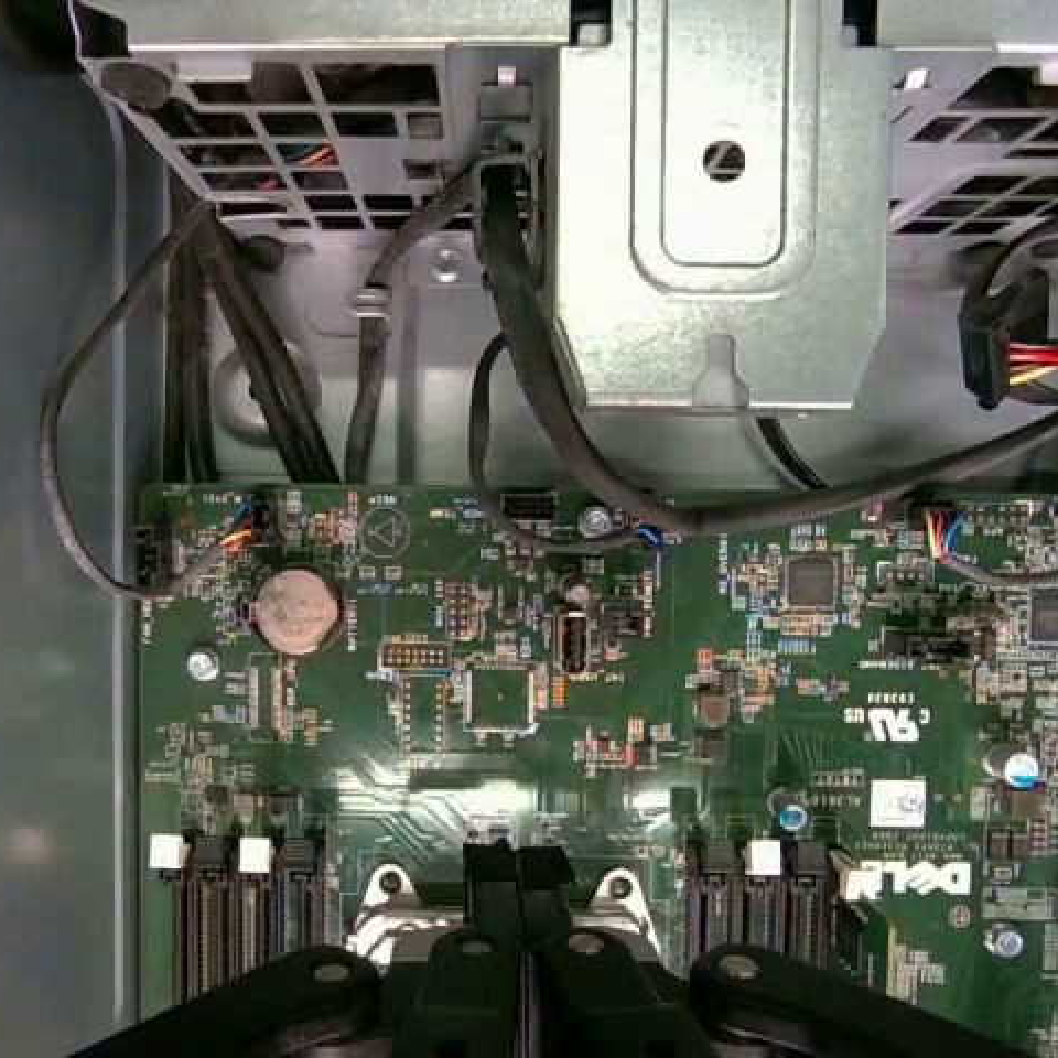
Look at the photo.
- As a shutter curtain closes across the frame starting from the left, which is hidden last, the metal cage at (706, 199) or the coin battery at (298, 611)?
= the metal cage
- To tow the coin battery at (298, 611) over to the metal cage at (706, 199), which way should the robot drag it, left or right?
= right
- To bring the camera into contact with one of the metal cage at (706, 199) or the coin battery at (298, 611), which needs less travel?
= the metal cage
